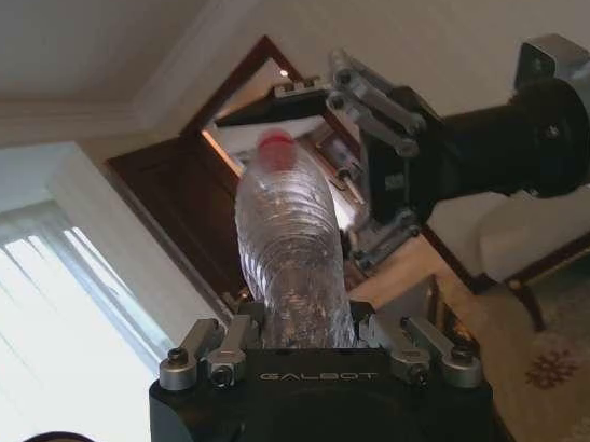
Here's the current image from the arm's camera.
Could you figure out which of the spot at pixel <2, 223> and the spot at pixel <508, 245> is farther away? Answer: The spot at pixel <2, 223>
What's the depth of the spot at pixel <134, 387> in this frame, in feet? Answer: Approx. 8.8 feet
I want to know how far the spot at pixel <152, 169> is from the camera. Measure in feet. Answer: Approx. 8.2 feet
